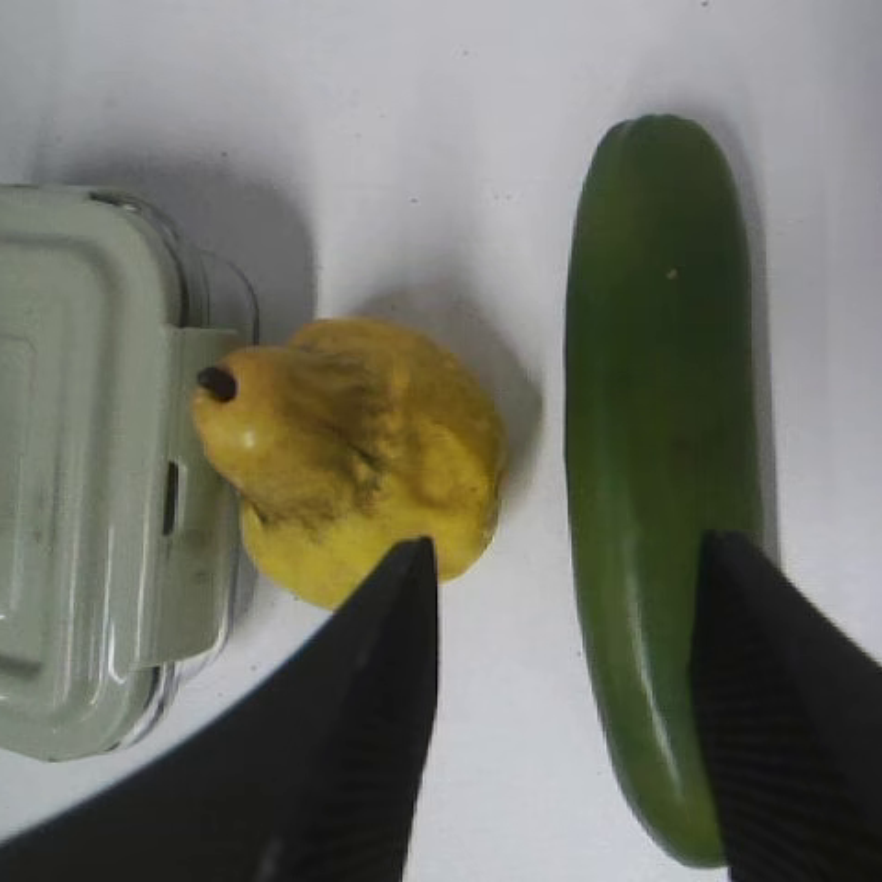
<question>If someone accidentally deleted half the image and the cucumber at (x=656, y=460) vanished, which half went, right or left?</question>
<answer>Right</answer>
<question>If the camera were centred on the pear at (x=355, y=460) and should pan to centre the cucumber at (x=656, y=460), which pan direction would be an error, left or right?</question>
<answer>Left</answer>
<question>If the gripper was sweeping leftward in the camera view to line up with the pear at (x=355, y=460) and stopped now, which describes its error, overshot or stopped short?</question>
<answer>Stopped short</answer>
